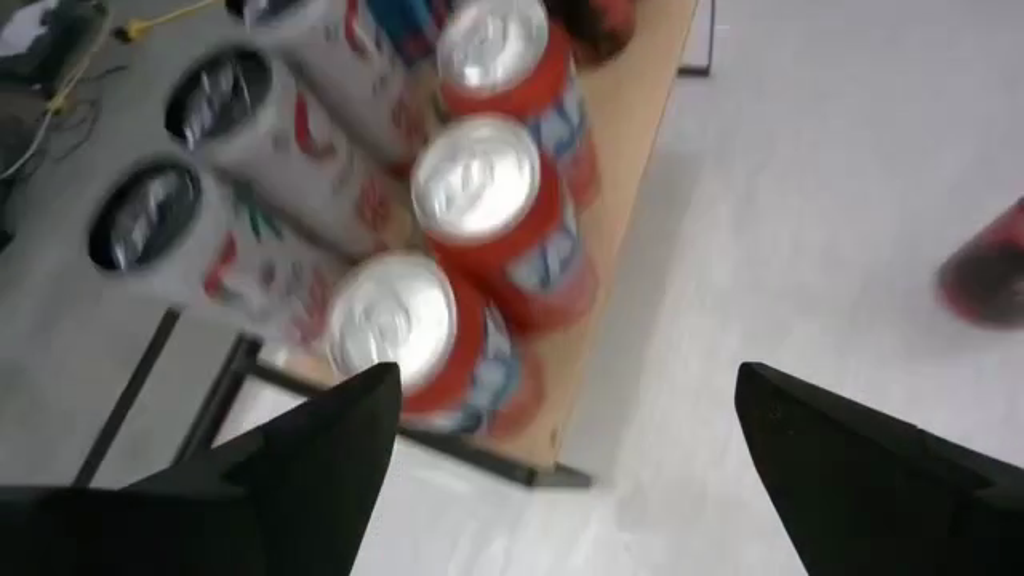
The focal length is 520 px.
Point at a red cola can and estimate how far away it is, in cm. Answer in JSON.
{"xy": [492, 205], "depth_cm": 20.0}
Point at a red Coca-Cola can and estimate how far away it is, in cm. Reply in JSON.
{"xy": [983, 271], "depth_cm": 32.4}
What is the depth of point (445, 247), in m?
0.205
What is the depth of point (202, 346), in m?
1.592
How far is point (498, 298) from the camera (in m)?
0.231
